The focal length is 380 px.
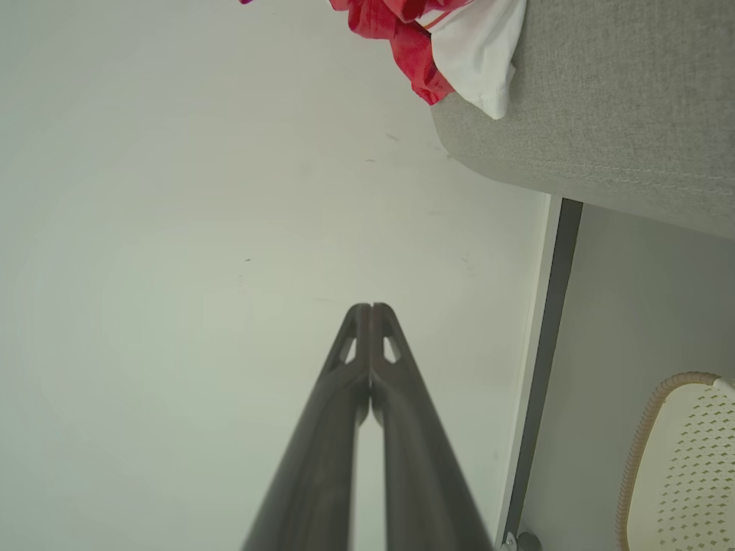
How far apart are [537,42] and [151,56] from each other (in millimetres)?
534

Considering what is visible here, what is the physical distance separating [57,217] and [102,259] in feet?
0.280

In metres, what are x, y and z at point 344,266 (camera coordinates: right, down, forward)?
(-0.042, -0.015, 0.658)

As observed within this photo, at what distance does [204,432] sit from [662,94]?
86.4 centimetres

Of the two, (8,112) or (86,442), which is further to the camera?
(86,442)

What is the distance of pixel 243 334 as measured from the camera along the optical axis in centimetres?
68.9

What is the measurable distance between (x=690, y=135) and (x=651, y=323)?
1.654 feet

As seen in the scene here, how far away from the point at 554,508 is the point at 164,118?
41.73 inches

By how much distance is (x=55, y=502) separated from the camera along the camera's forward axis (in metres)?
0.791

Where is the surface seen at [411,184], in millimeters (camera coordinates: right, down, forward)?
(71, -149, 615)

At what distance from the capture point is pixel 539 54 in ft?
0.662

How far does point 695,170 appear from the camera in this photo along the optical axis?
14.2cm

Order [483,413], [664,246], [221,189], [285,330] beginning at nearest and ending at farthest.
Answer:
[664,246], [221,189], [285,330], [483,413]

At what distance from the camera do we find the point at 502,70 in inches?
8.66

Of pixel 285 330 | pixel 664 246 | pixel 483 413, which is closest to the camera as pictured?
pixel 664 246

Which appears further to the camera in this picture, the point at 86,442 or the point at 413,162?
the point at 86,442

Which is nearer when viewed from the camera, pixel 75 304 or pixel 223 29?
pixel 223 29

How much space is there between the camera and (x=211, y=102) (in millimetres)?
554

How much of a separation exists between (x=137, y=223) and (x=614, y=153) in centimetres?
64.6

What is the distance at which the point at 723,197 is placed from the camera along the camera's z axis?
13.9 centimetres

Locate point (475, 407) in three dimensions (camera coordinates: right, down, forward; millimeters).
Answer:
(240, 294, 794)

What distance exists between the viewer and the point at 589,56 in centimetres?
16.8

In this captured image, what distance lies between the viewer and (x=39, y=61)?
51.4cm
